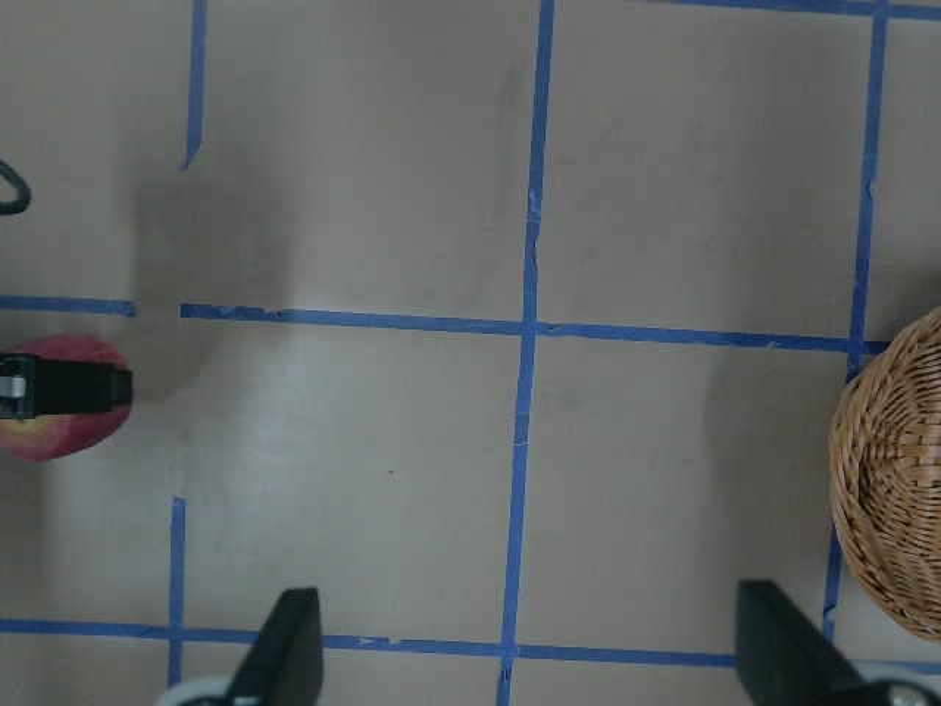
> Where is the red apple at (47, 437) left-right relative to the gripper fingers, and how far?
A: 25.9 cm left
B: 25.9 cm right
A
> How far does the hand have to reach forward to get level with the red apple at (47, 437)?
A: 23.3 cm
B: 16.4 cm
A
